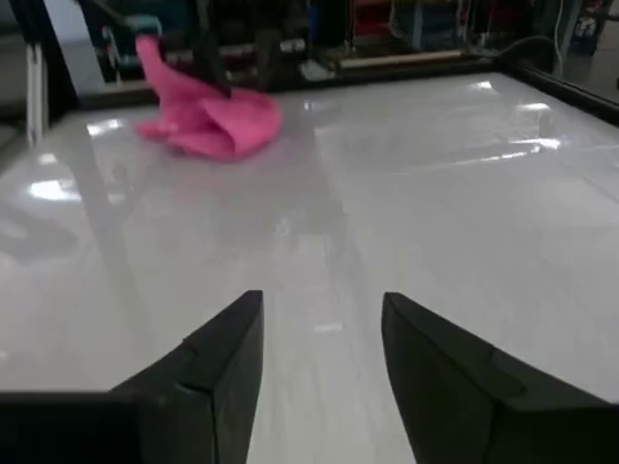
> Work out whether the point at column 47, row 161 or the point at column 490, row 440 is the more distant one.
point at column 47, row 161
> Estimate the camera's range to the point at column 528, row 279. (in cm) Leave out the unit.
29.2
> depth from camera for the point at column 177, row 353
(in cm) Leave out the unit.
6.8
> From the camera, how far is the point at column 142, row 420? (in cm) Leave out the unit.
3.4
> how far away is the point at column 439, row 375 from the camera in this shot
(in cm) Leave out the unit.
7.5
